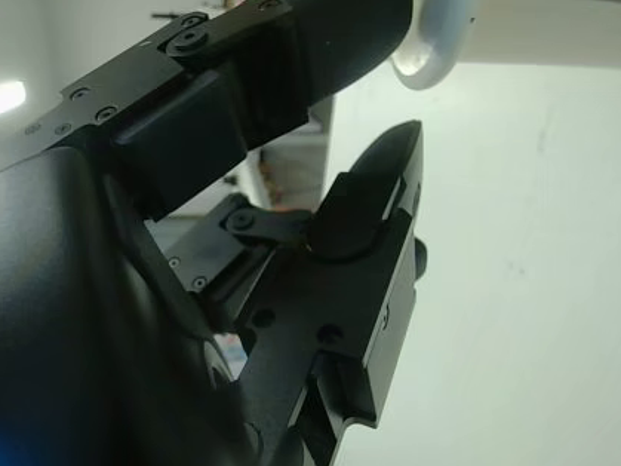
> Depth-wise, the lever knob at pixel (439, 30) or the surface at (510, 291): which comes first? Return JSON.
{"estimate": "lever knob at pixel (439, 30)"}
> What depth would a depth sensor at the camera report for the surface at (602, 296) (centimetres)? Return JSON.
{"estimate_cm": 22}
> Depth to the surface at (11, 55), please. In centimetres, please. Return JSON.
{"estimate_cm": 292}
> Find which of the surface at (9, 39) and the surface at (525, 82) lies farther from the camera. Return JSON.
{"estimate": "surface at (9, 39)"}
> Measure the straight-line distance from the lever knob at pixel (439, 30) to the surface at (9, 39). In centimetres, please. Return JSON.
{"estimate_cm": 377}
> Quick check: how far is the surface at (602, 296) from the surface at (581, 149) (centimetres)? Return JSON.
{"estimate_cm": 7}
> Need depth of the surface at (507, 71) from the camera. In centimetres, please. Return JSON.
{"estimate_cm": 29}
